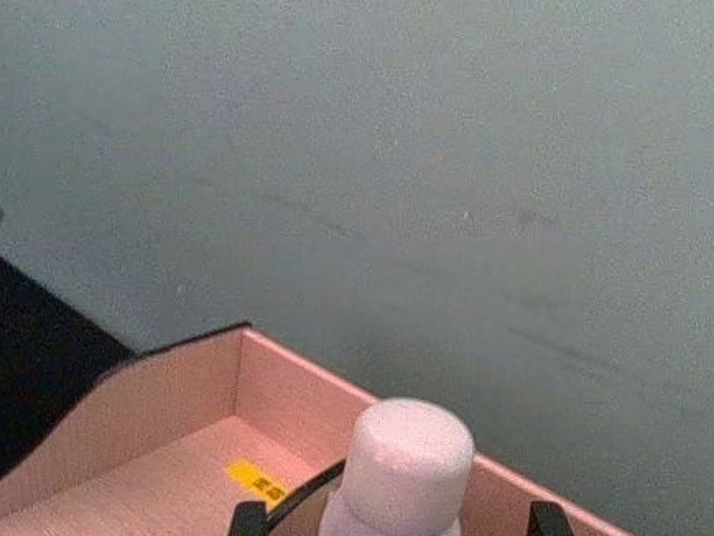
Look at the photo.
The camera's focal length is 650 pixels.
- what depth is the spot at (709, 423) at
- 28.4cm.
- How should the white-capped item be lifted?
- Grip it gently and keep it upright.
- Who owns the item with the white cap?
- The photo can't tell.
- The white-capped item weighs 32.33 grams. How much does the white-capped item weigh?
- 32.33 grams
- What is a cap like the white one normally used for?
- Closing a container.
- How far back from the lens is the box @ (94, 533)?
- 26.3cm.
